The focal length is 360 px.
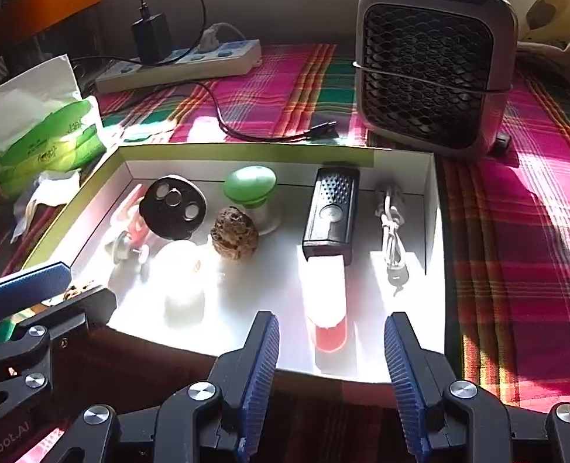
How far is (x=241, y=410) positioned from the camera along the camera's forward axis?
0.075 meters

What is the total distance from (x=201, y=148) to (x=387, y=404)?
204 millimetres

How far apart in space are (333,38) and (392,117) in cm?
33.1

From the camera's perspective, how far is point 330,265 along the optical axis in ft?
0.588

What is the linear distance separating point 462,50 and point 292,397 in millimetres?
225

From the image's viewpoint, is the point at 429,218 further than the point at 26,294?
Yes

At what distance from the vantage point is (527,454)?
2.20 inches

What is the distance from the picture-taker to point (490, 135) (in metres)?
0.219

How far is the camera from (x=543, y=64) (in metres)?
0.355

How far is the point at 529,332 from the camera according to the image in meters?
0.153

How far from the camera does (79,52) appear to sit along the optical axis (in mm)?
559

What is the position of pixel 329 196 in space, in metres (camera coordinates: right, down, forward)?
(0.026, -0.021, 0.209)

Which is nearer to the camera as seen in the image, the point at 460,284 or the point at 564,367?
the point at 564,367

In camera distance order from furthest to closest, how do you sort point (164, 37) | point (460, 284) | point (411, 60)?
point (164, 37)
point (411, 60)
point (460, 284)

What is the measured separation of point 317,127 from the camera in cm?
29.6

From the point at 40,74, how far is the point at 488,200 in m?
0.437

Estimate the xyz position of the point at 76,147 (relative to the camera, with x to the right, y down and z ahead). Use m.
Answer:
(-0.211, -0.083, 0.312)

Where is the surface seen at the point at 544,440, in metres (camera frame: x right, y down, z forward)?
(0.056, 0.048, 0.055)

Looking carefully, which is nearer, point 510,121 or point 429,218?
point 429,218

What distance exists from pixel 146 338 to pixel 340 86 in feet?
1.068

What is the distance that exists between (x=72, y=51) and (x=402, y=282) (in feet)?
2.300

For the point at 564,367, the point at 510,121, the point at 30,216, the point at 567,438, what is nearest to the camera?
the point at 567,438

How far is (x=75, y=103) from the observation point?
328mm
